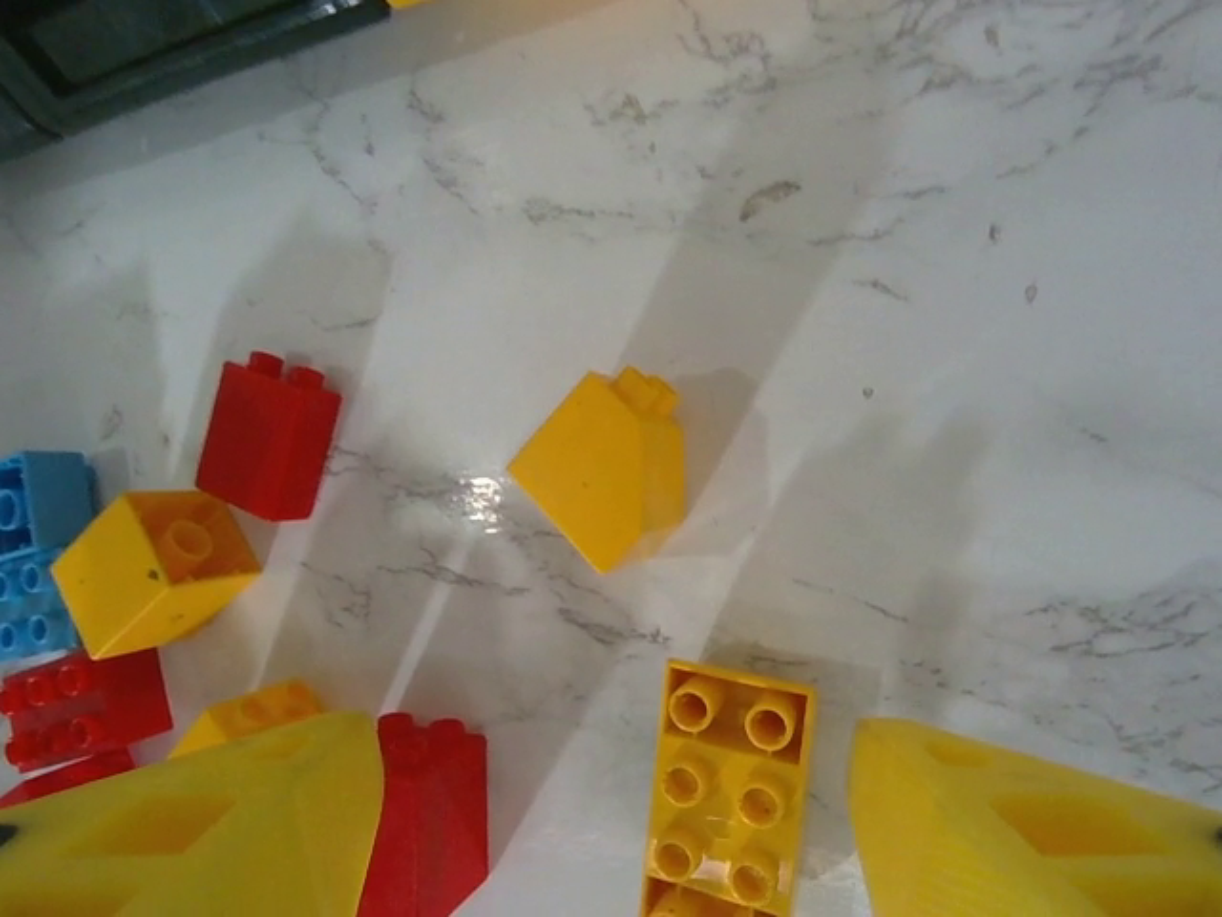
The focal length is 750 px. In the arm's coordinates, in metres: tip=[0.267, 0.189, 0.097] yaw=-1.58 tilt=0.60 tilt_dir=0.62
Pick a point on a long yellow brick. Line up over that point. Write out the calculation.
Long yellow brick: at (726, 786)
Where the gripper would land: (756, 637)
Gap right in the picture ~ -0.002 m
Gap up in the picture ~ -0.027 m
Picture right, in the arm's axes = (cos(yaw), sin(yaw)) = (cos(-1.58), sin(-1.58)) = (-0.009, -1.000)
Picture up, in the arm's axes = (-sin(yaw), cos(yaw)) = (1.000, -0.009)
Move = gap right * picture right + gap up * picture up = -0.002 * (-0.009, -1.000) + (-0.027) * (1.000, -0.009) = (-0.027, 0.002) m
New position = tip + move = (0.267, 0.189) + (-0.027, 0.002) = (0.240, 0.191) m
Distance to move = sqrt((-0.027)**2 + 0.002**2) = 0.027 m
Lined up before the move (within 0.02 m)? 0.027 >= 0.02, so no
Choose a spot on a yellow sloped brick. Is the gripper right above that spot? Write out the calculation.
Yellow sloped brick: at (602, 463)
Where the gripper would land: (756, 637)
Gap right in the picture ~ -0.024 m
Gap up in the picture ~ 0.040 m
Picture right, in the arm's axes = (cos(yaw), sin(yaw)) = (cos(-1.58), sin(-1.58)) = (-0.009, -1.000)
Picture up, in the arm's axes = (-sin(yaw), cos(yaw)) = (1.000, -0.009)
Move = gap right * picture right + gap up * picture up = -0.024 * (-0.009, -1.000) + 0.040 * (1.000, -0.009) = (0.040, 0.024) m
New position = tip + move = (0.267, 0.189) + (0.040, 0.024) = (0.307, 0.213) m
Distance to move = sqrt(0.040**2 + 0.024**2) = 0.047 m
Lined up (within 0.02 m)? 0.047 >= 0.02, so no
